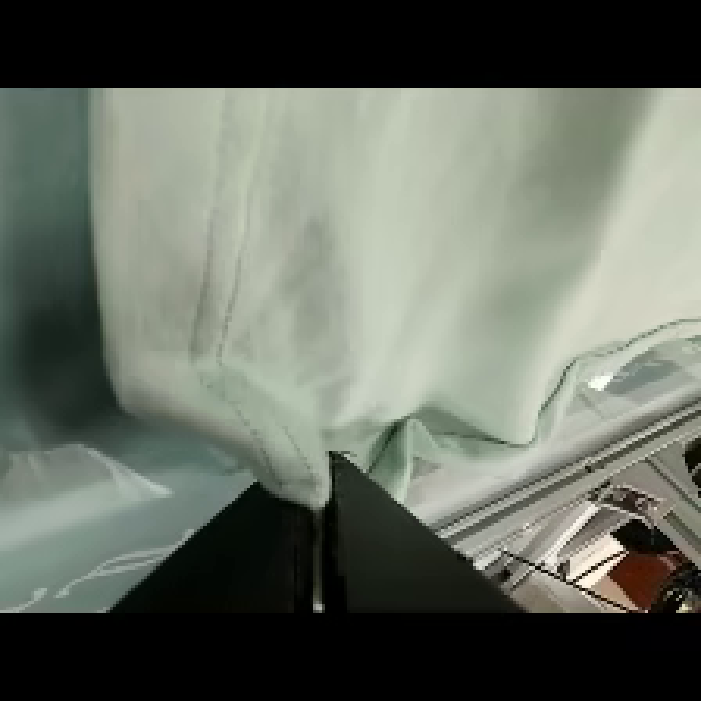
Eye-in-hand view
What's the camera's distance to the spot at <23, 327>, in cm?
10.6
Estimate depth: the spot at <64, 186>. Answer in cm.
9.3
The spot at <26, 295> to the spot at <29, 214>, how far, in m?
0.013
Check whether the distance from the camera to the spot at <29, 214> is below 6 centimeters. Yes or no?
No
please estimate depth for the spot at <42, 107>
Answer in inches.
3.3
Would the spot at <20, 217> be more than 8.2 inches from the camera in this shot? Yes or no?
No
